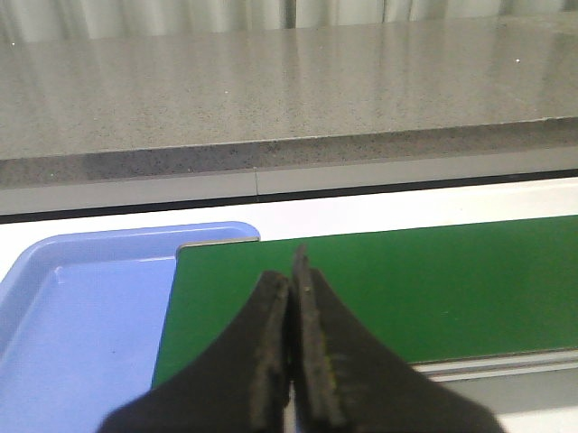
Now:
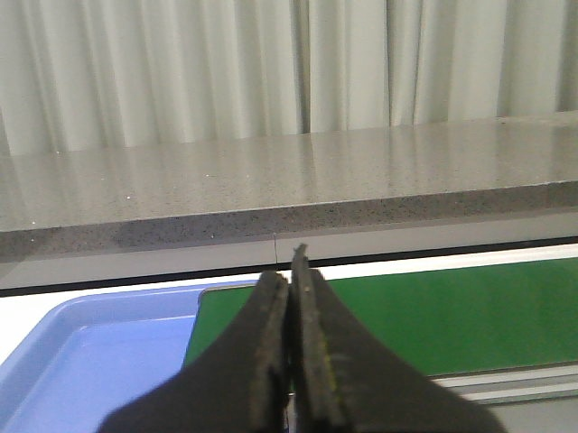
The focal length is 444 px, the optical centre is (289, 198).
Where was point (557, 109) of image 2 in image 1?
[563, 7]
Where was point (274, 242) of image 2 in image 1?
[254, 175]
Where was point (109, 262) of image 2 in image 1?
[80, 193]
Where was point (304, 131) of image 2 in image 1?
[289, 24]
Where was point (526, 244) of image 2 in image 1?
[511, 179]
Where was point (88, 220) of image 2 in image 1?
[53, 150]
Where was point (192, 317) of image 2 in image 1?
[171, 258]
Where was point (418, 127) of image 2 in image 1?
[414, 26]
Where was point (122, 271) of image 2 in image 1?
[95, 201]
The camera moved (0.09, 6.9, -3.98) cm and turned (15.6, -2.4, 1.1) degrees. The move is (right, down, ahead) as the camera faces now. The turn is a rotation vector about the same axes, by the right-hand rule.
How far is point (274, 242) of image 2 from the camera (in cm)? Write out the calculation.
Match in image 1: (254, 175)
Lens distortion: small
Without the rotation = (254, 175) rotated by (-15.6, 2.4, -1.1) degrees = (273, 298)
Parallax in y = 298 - 242 = 56 px
Pixels from centre = 298 - 198 = 100 px
Depth = (focal length · move down - pixels from centre · move ahead) / parallax = (444 · 6.9 - 100 · (-3.98)) / 56 = (3063.6 - (-398)) / 56 = 3461.6 / 56 = 61.8 cm
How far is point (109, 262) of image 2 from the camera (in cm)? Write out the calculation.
Match in image 1: (80, 193)
Lens distortion: small
Without the rotation = (80, 193) rotated by (-15.6, 2.4, -1.1) degrees = (97, 320)
Parallax in y = 320 - 262 = 58 px
Pixels from centre = 320 - 198 = 122 px
Depth = (focal length · move down - pixels from centre · move ahead) / parallax = (444 · 6.9 - 122 · (-3.98)) / 58 = (3063.6 - (-485.56)) / 58 = 3549.16 / 58 = 61.2 cm
